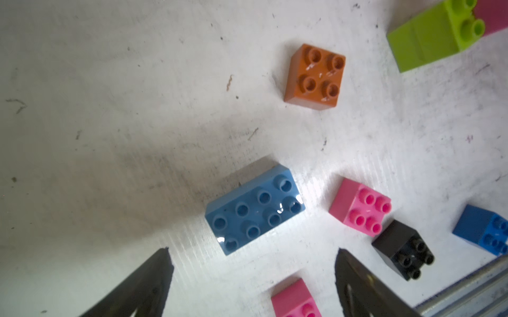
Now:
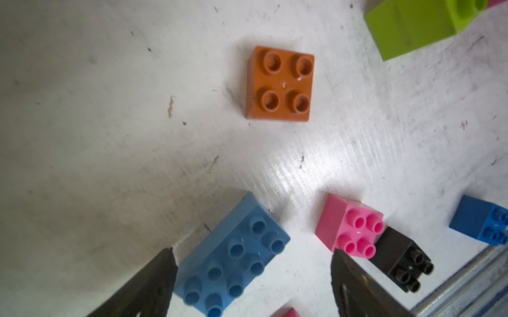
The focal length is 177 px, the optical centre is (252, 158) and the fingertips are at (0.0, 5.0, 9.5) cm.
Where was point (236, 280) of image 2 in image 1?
[256, 224]
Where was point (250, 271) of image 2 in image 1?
[268, 221]
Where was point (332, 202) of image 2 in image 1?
[347, 184]
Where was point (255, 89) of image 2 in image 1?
[298, 75]
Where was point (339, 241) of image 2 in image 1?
[350, 215]
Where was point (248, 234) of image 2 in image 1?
[276, 188]
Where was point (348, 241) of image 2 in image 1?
[358, 214]
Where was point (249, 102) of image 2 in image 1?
[289, 88]
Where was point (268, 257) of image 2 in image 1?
[286, 216]
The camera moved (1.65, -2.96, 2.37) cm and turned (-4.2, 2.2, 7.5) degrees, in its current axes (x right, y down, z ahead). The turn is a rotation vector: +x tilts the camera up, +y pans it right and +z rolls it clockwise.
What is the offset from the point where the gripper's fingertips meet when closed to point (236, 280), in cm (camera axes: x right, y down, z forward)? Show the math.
Match in image 1: (256, 224)
Lens distortion: small
With the camera's turn undone = (256, 224) rotated by (4.2, -2.2, -7.5) degrees = (257, 209)
Parallax in y = 209 − 280 = -71 px
Pixels from centre = 209 − 158 = 51 px
Depth = (focal length × move down − pixels from centre × move ahead) ÷ parallax = (177 × (-2.96) − 51 × 2.37) ÷ (-71) = (-523.92 − 120.87) ÷ (-71) = -644.79 ÷ (-71) = 9.1 cm
Right of the camera ≈ -0.8 cm
Down from the camera ≈ 5.9 cm
From the fingertips = (right, down, depth) − fingertips = (-0.8, 5.9, 9.1) − (0.0, 5.0, 9.5) = (-0.8, 0.9, -0.4) cm
Between the fingers? yes
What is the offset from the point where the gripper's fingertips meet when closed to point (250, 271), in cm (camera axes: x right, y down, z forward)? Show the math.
Match in image 1: (268, 221)
Lens distortion: small
With the camera's turn undone = (268, 221) rotated by (4.2, -2.2, -7.5) degrees = (268, 204)
Parallax in y = 204 − 271 = -67 px
Pixels from centre = 204 − 158 = 46 px
Depth = (focal length × move down − pixels from centre × move ahead) ÷ parallax = (177 × (-2.96) − 46 × 2.37) ÷ (-67) = (-523.92 − 109.02) ÷ (-67) = -632.94 ÷ (-67) = 9.4 cm
Right of the camera ≈ -0.1 cm
Down from the camera ≈ 5.7 cm
From the fingertips = (right, down, depth) − fingertips = (-0.1, 5.7, 9.4) − (0.0, 5.0, 9.5) = (-0.1, 0.7, -0.1) cm
Between the fingers? yes
